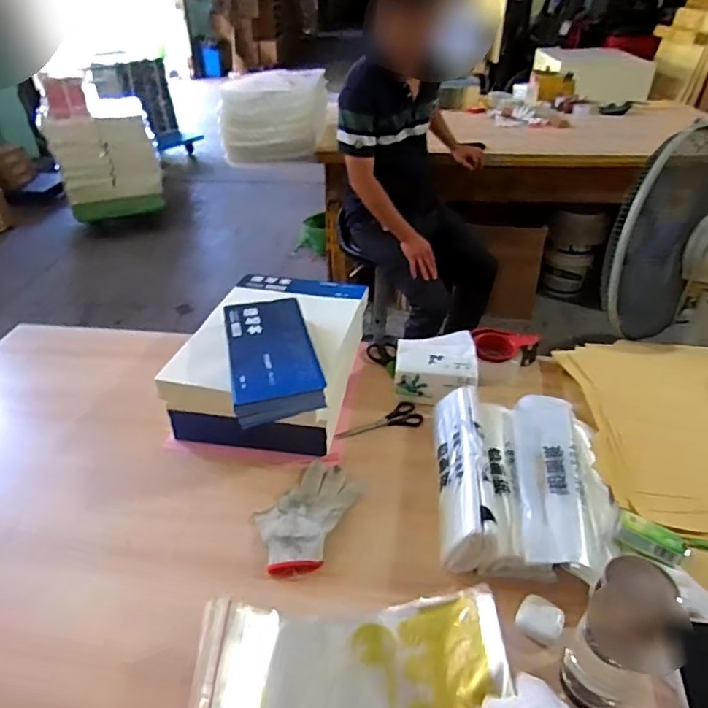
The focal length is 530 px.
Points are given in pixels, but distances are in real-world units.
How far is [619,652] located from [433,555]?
9.57 inches

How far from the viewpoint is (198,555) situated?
2.305 feet

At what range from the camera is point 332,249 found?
240.0cm

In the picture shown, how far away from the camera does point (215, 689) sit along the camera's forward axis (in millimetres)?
526

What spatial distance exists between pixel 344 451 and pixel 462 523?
0.250m

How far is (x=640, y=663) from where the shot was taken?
1.634 feet

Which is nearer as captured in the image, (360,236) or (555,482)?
(555,482)

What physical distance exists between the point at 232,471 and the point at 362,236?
4.069 feet

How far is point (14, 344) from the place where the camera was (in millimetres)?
1071

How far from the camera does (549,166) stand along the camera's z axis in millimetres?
2142

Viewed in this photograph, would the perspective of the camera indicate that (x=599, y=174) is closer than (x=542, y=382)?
No

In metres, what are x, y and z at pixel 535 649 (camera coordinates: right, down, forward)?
(0.205, 0.335, 0.604)

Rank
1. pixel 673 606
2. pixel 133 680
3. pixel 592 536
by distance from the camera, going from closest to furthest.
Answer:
pixel 673 606 < pixel 133 680 < pixel 592 536

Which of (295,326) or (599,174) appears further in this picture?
(599,174)

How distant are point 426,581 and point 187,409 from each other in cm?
44.1

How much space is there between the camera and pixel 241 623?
1.879 ft

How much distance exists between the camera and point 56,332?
3.571 ft

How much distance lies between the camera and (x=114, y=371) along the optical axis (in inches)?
42.66

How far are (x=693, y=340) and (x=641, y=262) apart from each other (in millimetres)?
225

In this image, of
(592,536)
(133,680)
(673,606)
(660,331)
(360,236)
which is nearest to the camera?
(673,606)

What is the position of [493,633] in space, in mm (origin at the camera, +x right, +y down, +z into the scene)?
(144, 290, 554)

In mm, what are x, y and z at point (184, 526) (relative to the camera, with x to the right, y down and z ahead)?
(-235, 239, 741)

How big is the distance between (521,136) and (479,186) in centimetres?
56.7
